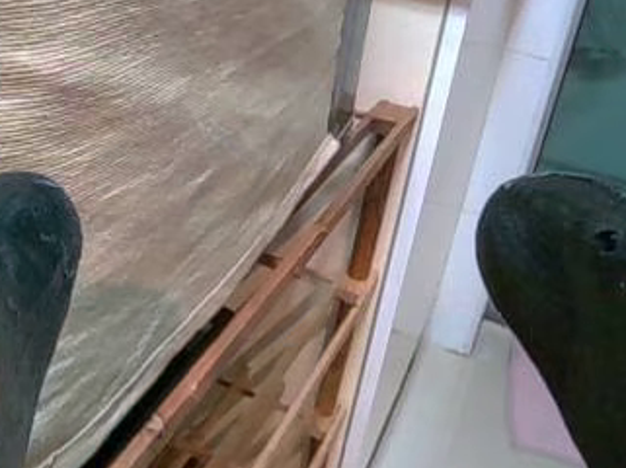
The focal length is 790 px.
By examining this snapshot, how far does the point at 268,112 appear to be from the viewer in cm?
38.1

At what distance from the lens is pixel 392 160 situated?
28.94 inches

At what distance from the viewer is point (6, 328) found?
7.3 centimetres

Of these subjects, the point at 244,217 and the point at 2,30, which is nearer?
the point at 2,30

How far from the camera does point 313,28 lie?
0.417 meters

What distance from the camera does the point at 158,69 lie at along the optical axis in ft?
0.875

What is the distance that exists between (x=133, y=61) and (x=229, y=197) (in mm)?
116

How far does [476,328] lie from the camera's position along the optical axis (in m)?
1.357

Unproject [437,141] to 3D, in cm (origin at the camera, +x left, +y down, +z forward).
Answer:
(-11.6, -8.9, 75.4)

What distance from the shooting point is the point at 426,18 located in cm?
69.6

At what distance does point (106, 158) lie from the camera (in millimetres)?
253

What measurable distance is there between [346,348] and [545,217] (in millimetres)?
761

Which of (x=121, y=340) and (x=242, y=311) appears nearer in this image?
(x=121, y=340)

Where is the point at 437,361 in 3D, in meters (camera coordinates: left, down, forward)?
(-0.200, 0.206, 1.348)

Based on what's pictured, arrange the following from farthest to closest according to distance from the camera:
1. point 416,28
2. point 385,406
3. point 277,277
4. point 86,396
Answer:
point 385,406 > point 416,28 > point 277,277 > point 86,396

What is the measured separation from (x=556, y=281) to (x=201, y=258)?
271mm

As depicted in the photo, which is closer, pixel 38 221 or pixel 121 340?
pixel 38 221

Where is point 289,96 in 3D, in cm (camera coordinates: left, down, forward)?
(1.3, -7.3, 40.7)

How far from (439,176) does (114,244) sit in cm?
62.3

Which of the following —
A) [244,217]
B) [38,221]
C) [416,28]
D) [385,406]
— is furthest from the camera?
[385,406]

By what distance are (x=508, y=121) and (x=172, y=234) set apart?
965mm

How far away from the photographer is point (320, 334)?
30.79 inches

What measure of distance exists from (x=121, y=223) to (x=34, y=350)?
0.191 metres
